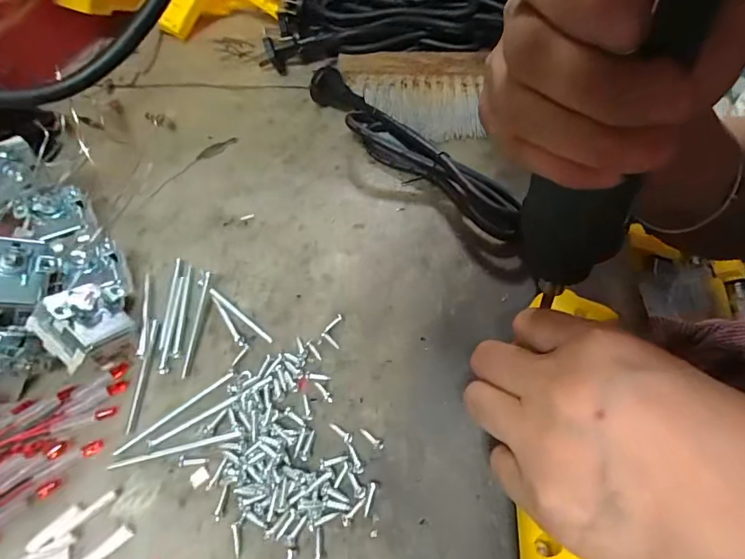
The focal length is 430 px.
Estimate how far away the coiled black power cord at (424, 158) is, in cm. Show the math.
Opposite edges: (310, 81), (519, 231)
Real size ≈ 19.9 cm
Size in the image = √((519 − 310)² + (231 − 81)²) = 257 px
Depth = focal length × real size ÷ size in the image = 430 × 19.9 ÷ 257 = 33.3 cm
